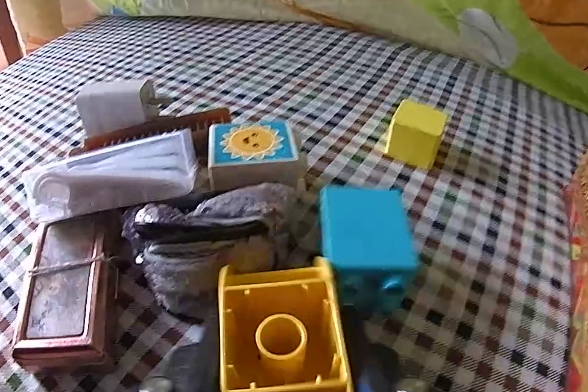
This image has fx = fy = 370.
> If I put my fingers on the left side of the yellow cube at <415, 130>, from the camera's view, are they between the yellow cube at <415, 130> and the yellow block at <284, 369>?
yes
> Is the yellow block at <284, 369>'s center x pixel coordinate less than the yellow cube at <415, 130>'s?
yes
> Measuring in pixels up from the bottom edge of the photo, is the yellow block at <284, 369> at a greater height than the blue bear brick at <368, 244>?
no
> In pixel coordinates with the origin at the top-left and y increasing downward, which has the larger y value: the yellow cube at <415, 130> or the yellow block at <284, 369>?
the yellow block
